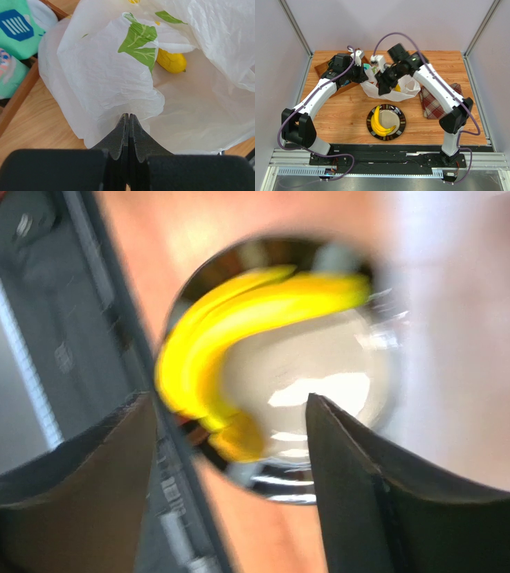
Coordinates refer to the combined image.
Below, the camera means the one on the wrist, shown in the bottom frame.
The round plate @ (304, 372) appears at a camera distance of 375 millimeters.
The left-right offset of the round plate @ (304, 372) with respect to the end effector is 62 millimeters to the right.
